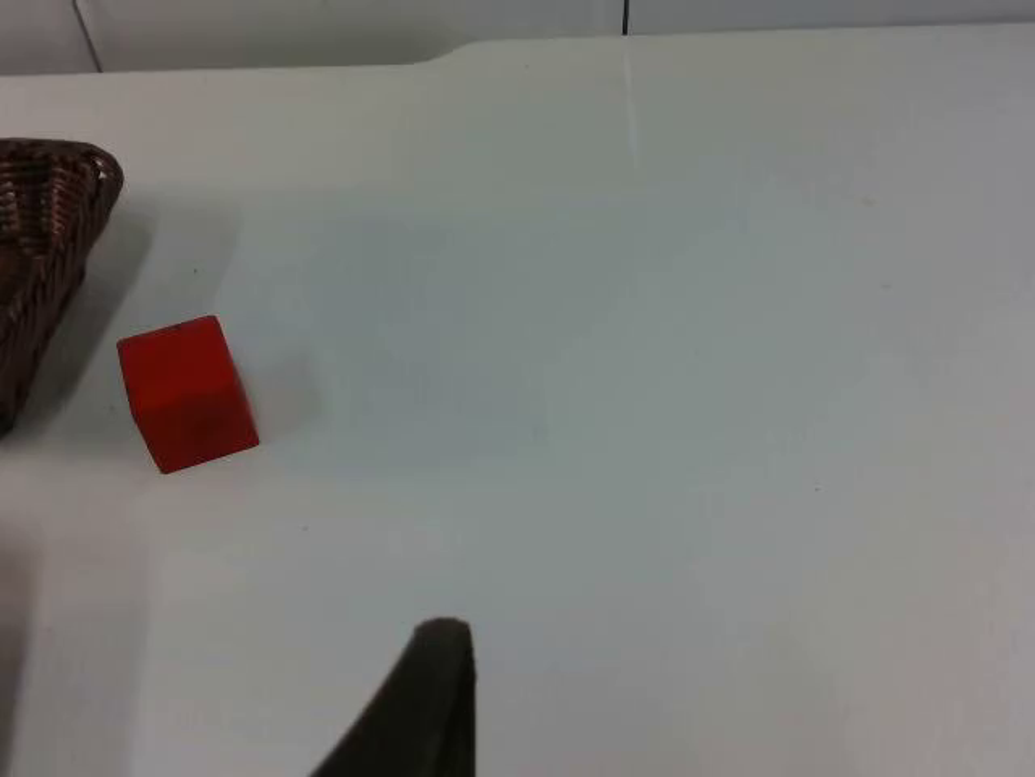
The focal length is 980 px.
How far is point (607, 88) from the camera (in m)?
0.69
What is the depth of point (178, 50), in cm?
74.5
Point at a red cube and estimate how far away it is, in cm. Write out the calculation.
Pixel: (188, 394)
Endpoints: (163, 329), (208, 462)
Span in the image = √((208 - 163)² + (462 - 329)²) = 140 px
True span ≈ 6.8 cm
Depth = focal length × true span / span in the image = 980 × 6.8 / 140 = 47.6 cm
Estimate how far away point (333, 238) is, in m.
0.60
